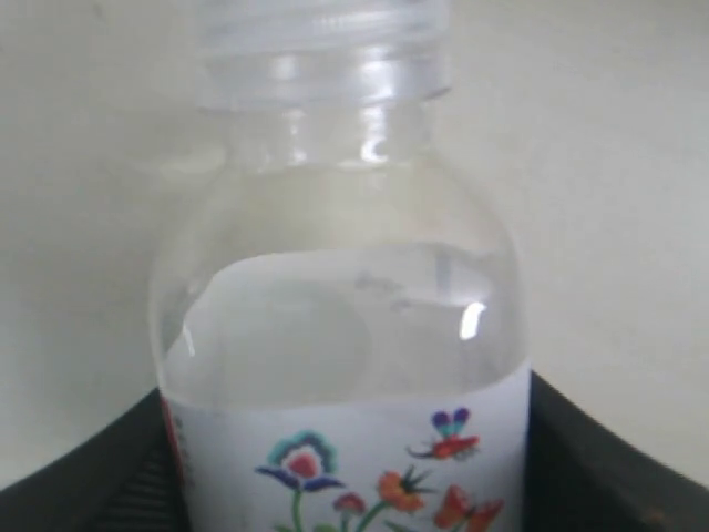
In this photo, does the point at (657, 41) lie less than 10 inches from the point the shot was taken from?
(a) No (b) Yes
(b) Yes
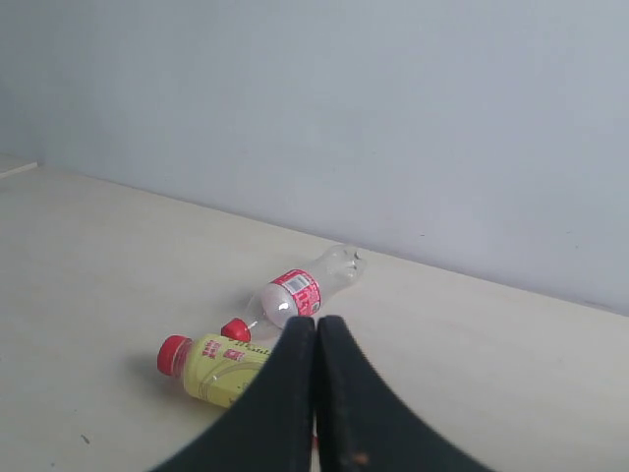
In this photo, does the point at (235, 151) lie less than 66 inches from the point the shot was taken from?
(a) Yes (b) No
(a) Yes
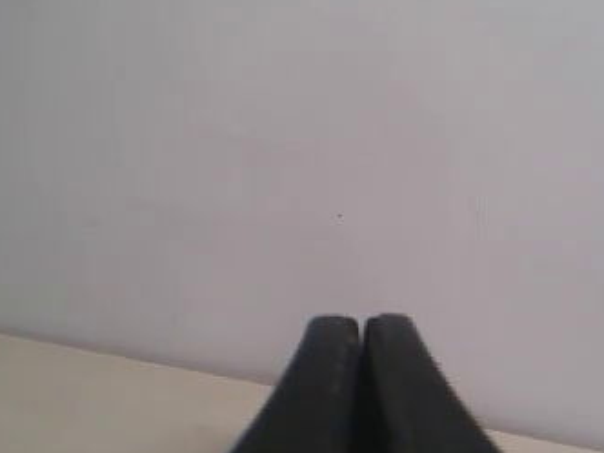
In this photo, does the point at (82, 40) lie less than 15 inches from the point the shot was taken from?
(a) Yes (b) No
(b) No
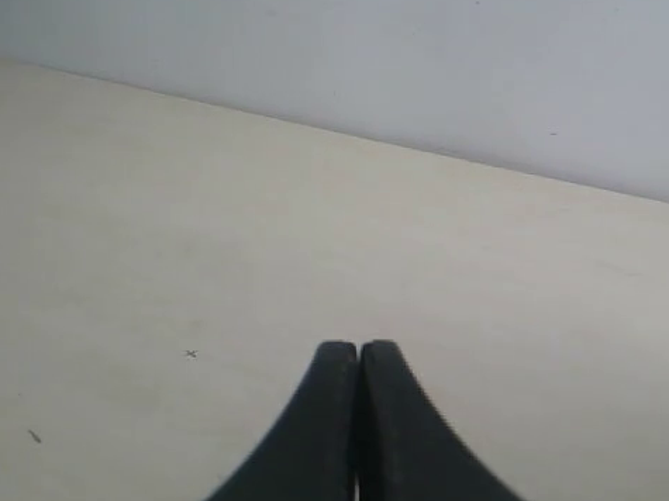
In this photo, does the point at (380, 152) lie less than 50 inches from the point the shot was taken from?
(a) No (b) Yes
(b) Yes
